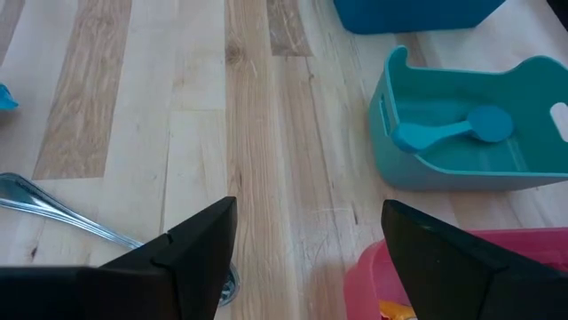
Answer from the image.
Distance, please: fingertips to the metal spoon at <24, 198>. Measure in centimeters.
20.0 cm
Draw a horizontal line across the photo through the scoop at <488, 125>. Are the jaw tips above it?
no
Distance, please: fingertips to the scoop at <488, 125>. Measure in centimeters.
22.6 cm
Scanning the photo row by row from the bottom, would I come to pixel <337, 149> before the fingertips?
no
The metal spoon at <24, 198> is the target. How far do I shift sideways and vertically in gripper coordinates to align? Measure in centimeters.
18.4 cm left and 3.5 cm down
